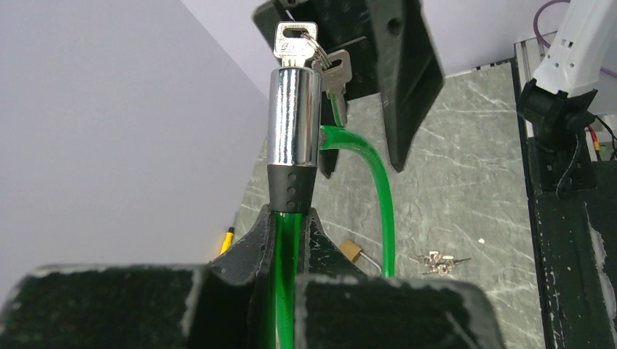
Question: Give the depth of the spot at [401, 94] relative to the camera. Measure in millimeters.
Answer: The depth is 182 mm.

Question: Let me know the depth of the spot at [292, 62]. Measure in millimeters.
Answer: 127 mm from the camera.

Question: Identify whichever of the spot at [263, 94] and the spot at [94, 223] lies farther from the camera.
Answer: It would be the spot at [263, 94].

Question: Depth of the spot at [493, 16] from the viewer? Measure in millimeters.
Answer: It's roughly 675 mm from the lens.

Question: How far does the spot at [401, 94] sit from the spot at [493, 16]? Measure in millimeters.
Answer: The distance is about 675 mm.

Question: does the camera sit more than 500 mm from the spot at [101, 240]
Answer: Yes.

